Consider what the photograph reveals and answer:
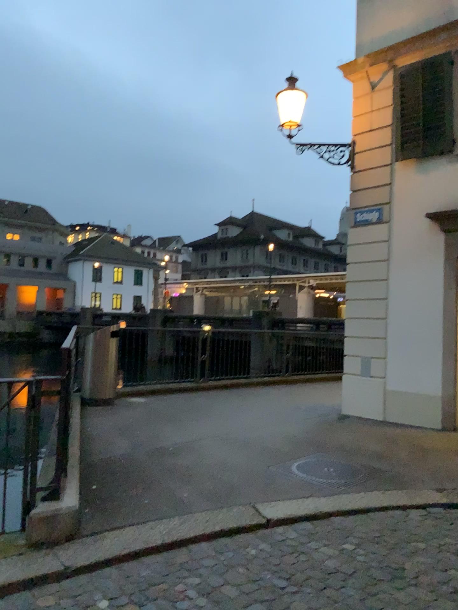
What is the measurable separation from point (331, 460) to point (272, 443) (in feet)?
1.98

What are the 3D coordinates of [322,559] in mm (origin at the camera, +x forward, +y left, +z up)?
(2926, -543, -1513)

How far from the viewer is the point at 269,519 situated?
11.4ft

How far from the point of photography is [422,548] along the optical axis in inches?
123

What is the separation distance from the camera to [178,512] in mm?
3535

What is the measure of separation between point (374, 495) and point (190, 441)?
177 cm

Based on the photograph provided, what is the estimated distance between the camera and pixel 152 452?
4.62 metres

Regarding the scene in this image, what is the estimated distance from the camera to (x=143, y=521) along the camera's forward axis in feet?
10.9

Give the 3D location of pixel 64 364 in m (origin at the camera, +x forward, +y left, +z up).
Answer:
(3.37, 1.09, -0.44)

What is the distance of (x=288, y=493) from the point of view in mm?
4156

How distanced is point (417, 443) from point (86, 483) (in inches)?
122

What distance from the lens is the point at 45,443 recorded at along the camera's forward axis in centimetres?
332

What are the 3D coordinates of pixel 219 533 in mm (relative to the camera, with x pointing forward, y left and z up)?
(3396, 58, -1580)

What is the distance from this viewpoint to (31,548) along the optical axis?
3.09 meters

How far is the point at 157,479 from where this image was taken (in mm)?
4219
